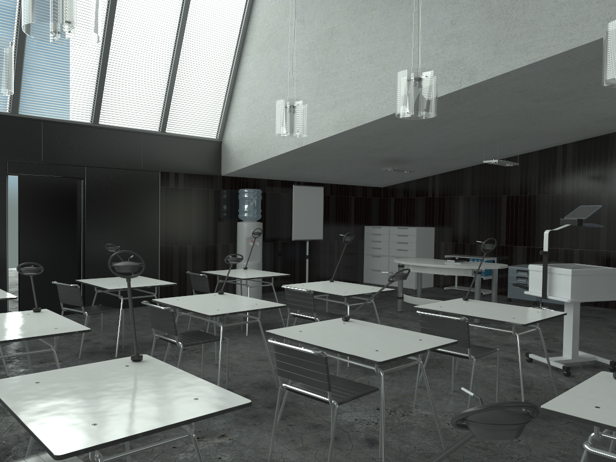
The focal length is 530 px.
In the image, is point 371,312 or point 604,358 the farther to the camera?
point 371,312

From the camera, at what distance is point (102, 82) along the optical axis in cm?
708

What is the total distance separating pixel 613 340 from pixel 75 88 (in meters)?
7.19

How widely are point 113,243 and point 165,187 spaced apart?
112 cm

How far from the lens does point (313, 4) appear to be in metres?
7.07

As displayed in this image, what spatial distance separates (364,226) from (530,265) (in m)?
6.07

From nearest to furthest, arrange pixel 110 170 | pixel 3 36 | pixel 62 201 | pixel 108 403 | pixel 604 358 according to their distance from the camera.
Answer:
pixel 108 403
pixel 604 358
pixel 3 36
pixel 62 201
pixel 110 170

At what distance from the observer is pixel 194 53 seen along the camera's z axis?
25.6 ft

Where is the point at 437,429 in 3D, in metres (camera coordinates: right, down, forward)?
(0.83, 1.28, 3.44)

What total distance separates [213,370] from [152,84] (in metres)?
4.61

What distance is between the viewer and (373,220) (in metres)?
11.1

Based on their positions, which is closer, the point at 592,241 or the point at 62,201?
the point at 62,201

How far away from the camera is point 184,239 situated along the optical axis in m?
8.18

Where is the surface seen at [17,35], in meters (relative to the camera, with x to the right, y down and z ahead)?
(-3.44, -2.31, 6.32)

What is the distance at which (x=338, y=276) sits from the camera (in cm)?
1050

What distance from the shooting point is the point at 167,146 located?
7.95 m

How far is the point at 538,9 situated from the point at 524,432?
3687 millimetres

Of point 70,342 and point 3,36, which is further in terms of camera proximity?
point 3,36

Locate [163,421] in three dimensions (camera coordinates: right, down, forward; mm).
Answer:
(-490, 646, 1805)

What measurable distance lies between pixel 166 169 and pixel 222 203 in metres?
1.10

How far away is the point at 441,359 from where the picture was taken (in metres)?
5.10

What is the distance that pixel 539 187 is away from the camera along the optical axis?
8846mm

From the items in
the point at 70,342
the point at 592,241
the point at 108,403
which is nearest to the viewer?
the point at 108,403
